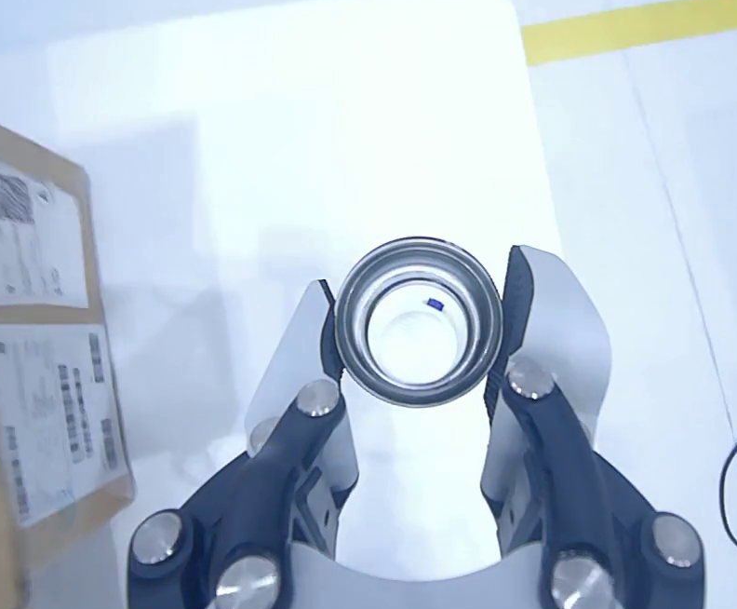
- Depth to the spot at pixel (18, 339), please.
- 25.3 cm
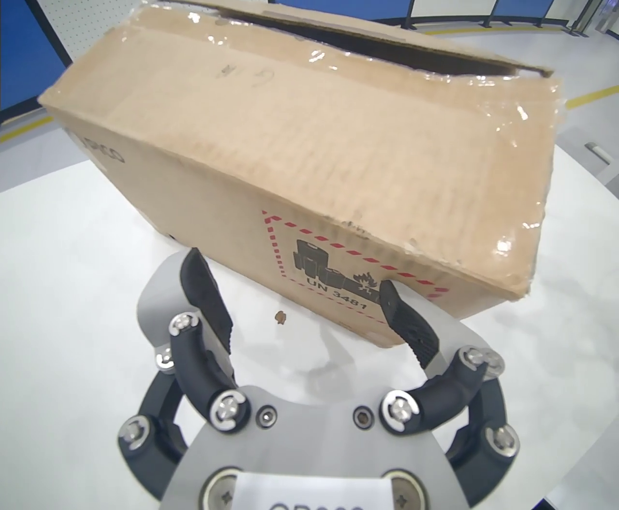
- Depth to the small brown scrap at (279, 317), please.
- 23.5 cm
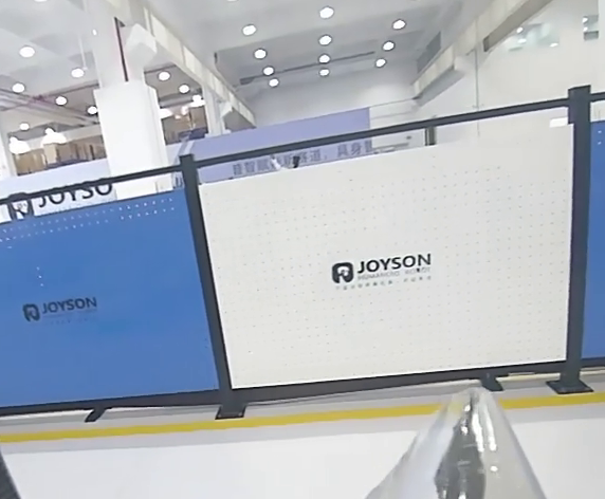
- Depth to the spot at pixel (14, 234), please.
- 218.3 cm
